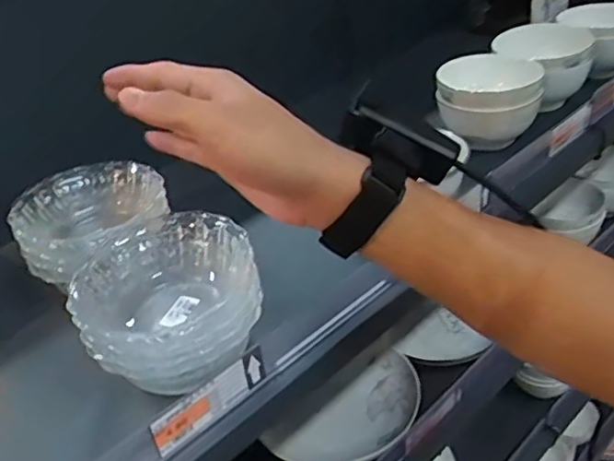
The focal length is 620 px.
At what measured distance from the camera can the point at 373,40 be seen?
40.60 inches

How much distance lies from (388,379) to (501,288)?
39.5 centimetres

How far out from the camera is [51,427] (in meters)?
0.516

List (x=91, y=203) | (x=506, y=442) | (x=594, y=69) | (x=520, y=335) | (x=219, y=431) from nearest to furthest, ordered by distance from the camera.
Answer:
(x=520, y=335) < (x=219, y=431) < (x=91, y=203) < (x=594, y=69) < (x=506, y=442)

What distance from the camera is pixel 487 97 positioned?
640mm

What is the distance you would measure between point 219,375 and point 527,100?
0.427 metres

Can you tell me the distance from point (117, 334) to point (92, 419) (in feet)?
0.477

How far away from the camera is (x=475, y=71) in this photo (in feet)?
2.278

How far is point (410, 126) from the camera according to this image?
1.289ft

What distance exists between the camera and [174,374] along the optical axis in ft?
1.420

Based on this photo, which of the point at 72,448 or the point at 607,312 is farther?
the point at 72,448

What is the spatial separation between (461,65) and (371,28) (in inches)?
14.39

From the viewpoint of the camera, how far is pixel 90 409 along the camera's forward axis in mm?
520

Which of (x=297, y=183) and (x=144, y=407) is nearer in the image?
(x=297, y=183)

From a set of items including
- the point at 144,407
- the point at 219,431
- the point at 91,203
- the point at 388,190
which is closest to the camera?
the point at 388,190

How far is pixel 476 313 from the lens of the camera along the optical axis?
40.0 centimetres

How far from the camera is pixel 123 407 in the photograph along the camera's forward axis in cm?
50.6

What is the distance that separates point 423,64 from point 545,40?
37.4cm

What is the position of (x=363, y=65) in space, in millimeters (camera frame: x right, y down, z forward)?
(99, -291, 1103)

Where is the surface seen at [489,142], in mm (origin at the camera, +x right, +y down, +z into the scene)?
(201, -97, 687)

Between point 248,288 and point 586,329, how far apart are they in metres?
0.229

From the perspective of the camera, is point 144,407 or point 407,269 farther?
point 144,407

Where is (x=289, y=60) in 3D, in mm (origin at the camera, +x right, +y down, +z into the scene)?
(-31, -298, 1091)
